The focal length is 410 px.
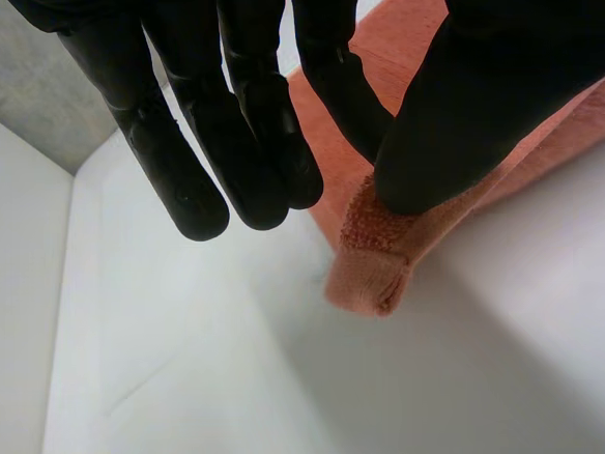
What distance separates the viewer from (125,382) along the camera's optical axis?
302 mm

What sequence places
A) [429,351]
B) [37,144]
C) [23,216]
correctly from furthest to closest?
[37,144] > [23,216] > [429,351]

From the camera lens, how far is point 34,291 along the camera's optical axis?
42.2 centimetres

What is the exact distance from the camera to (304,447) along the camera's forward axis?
20.1 centimetres

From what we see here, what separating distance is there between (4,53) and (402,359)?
69.3 centimetres

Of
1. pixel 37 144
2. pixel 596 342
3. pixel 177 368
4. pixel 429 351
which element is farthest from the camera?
pixel 37 144

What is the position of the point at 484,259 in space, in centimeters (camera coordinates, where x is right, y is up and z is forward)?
(9.1, -1.6, 20.1)

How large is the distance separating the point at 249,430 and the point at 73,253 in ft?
1.236

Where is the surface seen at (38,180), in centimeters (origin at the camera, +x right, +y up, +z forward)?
(-38.0, 6.6, 58.8)

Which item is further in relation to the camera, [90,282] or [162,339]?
[90,282]

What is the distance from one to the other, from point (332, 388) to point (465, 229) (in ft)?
0.358

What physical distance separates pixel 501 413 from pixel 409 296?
6.7cm

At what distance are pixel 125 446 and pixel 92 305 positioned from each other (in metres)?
0.165

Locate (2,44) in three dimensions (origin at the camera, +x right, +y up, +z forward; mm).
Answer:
(-426, 260, 584)

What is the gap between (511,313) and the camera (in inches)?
7.14

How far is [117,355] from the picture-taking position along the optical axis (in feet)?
1.067

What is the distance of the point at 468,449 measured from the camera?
16.4 cm

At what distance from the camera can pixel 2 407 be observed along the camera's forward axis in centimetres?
31.0

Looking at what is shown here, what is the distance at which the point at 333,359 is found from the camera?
21.7 cm

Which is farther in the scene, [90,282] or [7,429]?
[90,282]

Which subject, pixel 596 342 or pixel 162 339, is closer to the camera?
pixel 596 342

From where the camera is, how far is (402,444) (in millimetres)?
178

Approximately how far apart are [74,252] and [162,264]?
20.5 cm
